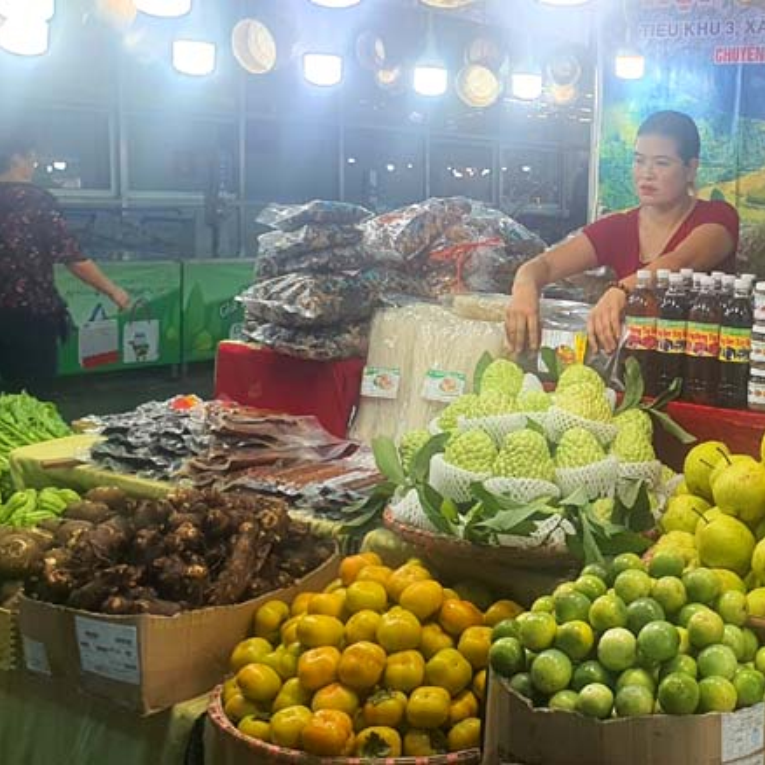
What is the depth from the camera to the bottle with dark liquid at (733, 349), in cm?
282.6
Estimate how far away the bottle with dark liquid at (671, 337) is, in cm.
292.4
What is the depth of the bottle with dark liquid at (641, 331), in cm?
297.9
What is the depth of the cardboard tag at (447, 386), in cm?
373.0
